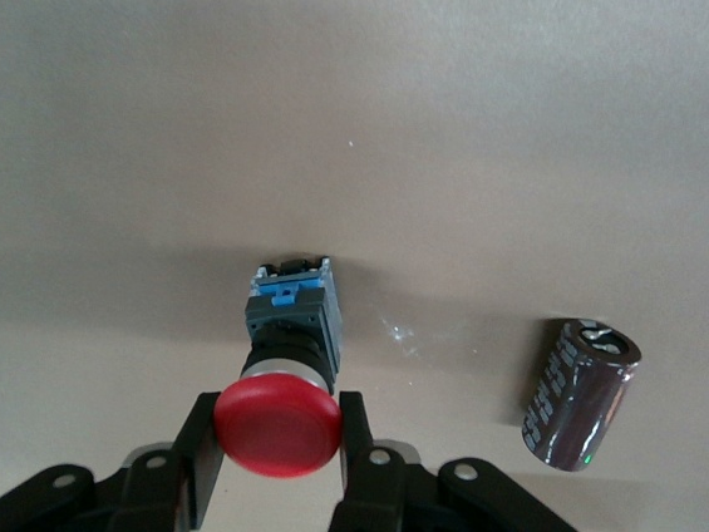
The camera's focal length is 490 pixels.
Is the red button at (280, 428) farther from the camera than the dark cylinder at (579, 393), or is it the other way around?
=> The dark cylinder, it's more distant.
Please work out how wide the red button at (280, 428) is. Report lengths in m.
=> About 0.036 m across.
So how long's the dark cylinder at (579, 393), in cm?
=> around 6.6 cm
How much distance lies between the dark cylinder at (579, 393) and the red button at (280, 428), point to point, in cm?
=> Around 13.3 cm, point to point.
